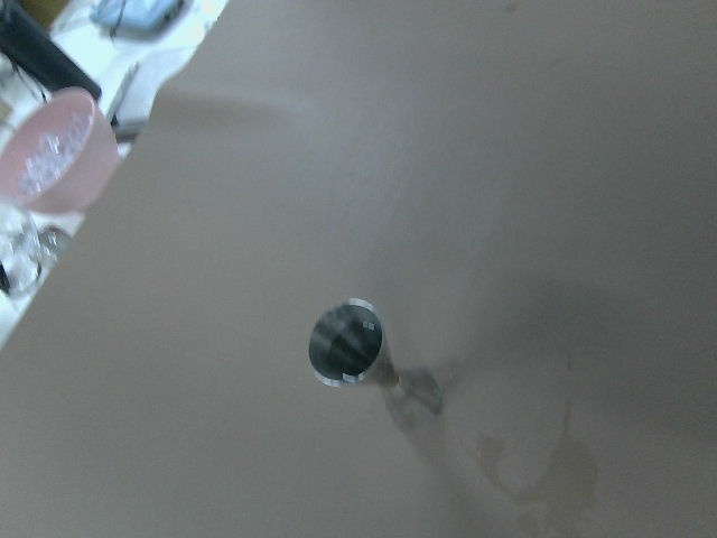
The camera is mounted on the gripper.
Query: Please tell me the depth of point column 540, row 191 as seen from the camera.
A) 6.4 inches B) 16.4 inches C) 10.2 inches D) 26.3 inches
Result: B
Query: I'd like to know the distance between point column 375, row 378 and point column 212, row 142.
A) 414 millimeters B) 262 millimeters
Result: A
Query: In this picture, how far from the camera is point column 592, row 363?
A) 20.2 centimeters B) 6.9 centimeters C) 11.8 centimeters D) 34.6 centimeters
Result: D
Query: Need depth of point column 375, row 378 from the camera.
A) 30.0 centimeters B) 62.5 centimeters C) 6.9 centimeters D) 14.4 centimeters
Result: A
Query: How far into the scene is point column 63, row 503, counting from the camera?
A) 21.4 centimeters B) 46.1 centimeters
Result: B
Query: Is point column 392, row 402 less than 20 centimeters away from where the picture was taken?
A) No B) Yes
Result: A
